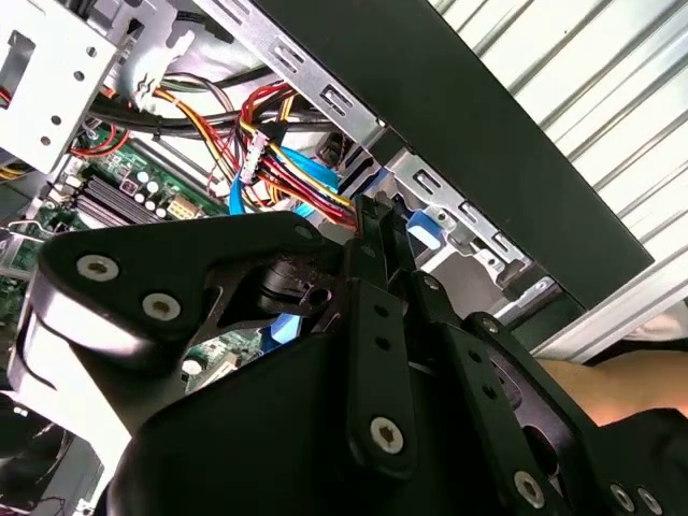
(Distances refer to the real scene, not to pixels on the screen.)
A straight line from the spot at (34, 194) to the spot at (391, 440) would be 0.37 m long.
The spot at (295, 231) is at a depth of 0.11 m.
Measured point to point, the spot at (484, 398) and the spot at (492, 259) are 0.13 m apart.
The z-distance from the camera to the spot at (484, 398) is 0.08 m.
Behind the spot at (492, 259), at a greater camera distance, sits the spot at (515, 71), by 0.11 m.
